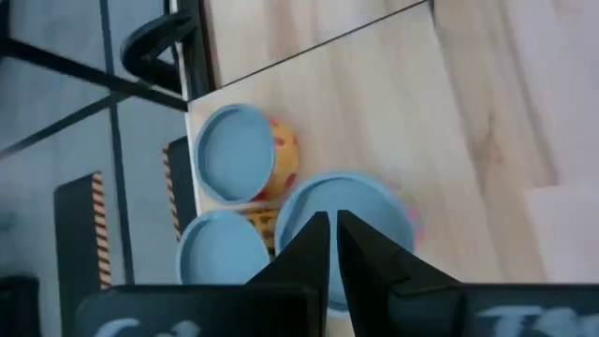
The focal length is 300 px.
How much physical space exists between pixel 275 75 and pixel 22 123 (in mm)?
2710

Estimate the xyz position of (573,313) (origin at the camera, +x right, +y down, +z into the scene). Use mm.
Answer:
(32, 17, 36)

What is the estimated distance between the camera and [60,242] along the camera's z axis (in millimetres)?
1820

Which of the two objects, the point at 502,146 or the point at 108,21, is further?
the point at 108,21

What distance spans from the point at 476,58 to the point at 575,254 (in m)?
0.135

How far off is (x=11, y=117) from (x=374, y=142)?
2.945 meters

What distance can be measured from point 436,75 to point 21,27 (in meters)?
3.044

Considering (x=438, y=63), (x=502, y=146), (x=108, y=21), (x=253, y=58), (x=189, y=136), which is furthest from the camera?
(x=108, y=21)

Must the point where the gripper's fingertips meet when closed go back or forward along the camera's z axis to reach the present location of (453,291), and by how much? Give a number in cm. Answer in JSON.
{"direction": "back", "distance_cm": 7.2}

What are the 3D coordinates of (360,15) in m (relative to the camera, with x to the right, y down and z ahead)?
(0.047, -0.125, 0.241)

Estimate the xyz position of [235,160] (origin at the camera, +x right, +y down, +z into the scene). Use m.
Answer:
(-0.044, -0.007, 0.198)

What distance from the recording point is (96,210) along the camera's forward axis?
66.00 inches

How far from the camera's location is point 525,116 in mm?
190

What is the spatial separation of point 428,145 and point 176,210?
4.664 ft

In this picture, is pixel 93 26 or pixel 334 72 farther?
pixel 93 26

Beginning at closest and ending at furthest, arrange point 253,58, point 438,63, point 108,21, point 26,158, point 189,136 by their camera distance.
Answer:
point 438,63
point 189,136
point 253,58
point 108,21
point 26,158

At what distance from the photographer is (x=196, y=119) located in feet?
0.820

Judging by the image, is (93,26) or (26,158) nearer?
(93,26)

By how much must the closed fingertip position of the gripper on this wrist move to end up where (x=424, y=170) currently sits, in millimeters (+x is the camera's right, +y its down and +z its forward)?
(60, -20, 63)

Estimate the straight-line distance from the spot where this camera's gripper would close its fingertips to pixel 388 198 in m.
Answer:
0.045

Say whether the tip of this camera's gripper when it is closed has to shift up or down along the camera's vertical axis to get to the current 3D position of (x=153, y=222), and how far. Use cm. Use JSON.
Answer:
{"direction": "down", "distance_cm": 22.8}

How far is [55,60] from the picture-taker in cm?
16.9

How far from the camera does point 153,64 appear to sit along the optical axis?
32.3 cm

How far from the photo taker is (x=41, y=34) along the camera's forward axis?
203.4 cm

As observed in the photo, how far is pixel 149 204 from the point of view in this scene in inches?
58.91

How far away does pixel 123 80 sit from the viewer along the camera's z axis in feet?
0.663

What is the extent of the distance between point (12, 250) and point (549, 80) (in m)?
2.902
